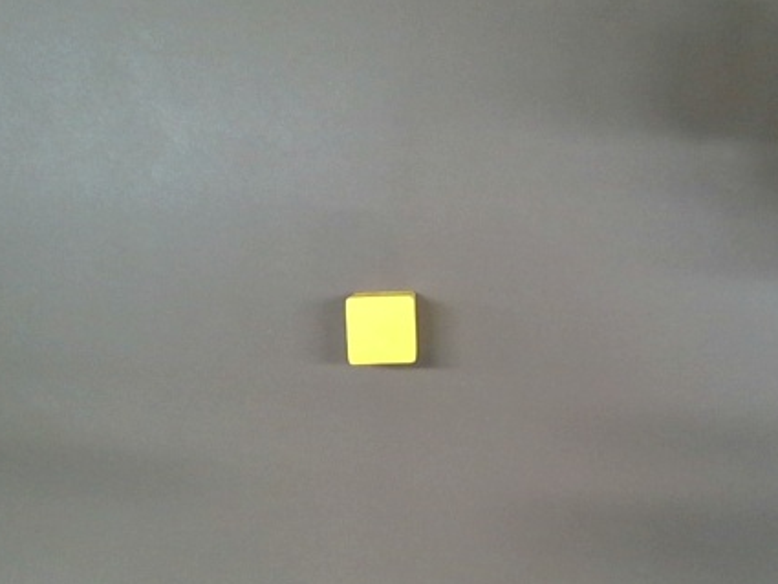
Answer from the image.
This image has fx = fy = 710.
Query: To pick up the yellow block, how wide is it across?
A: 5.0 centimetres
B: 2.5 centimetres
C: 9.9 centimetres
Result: A: 5.0 centimetres
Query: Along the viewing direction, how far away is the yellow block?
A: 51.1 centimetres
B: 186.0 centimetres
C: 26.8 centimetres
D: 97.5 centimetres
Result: A: 51.1 centimetres
